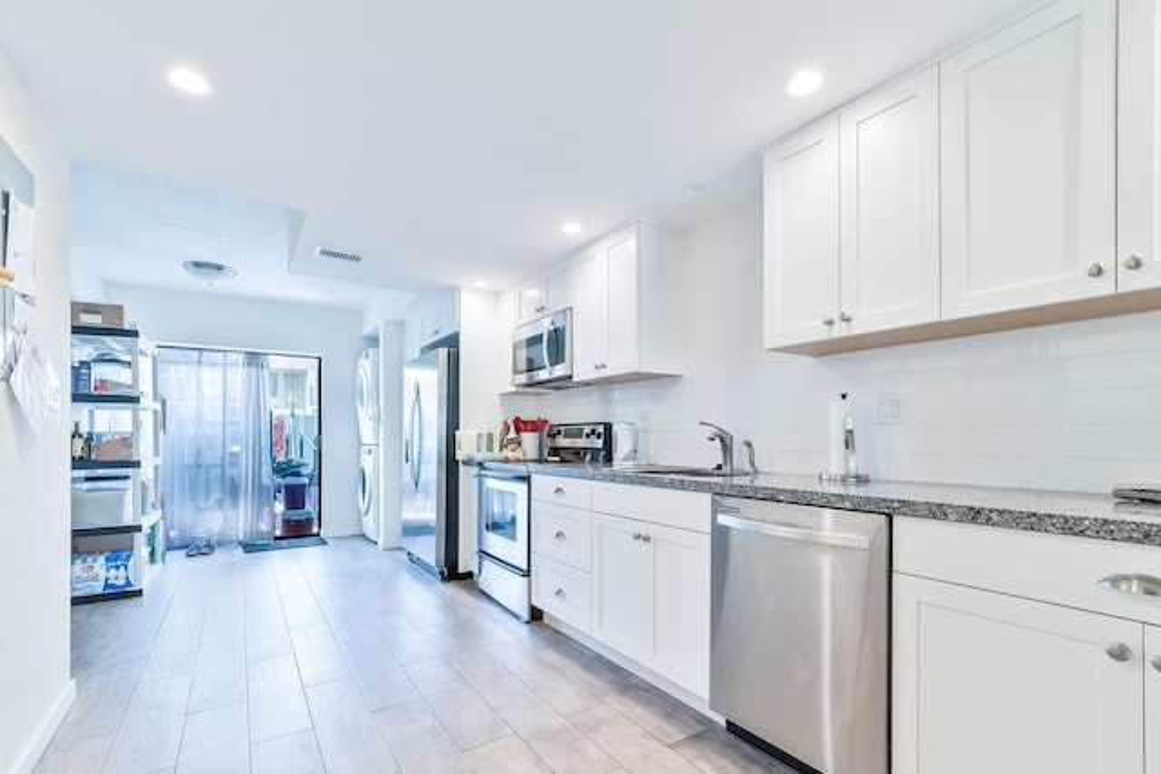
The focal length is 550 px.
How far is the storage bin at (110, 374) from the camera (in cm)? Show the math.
Endpoints: (91, 376), (135, 376)
Real size ≈ 31.4 cm
Size in the image = 135 - 91 = 44 px
Depth = focal length * real size / size in the image = 550 * 31.4 / 44 = 392.5 cm
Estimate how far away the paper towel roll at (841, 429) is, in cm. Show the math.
Endpoints: (841, 392), (841, 477)
Real size ≈ 32.2 cm
Size in the image = 477 - 392 = 85 px
Depth = focal length * real size / size in the image = 550 * 32.2 / 85 = 208.4 cm
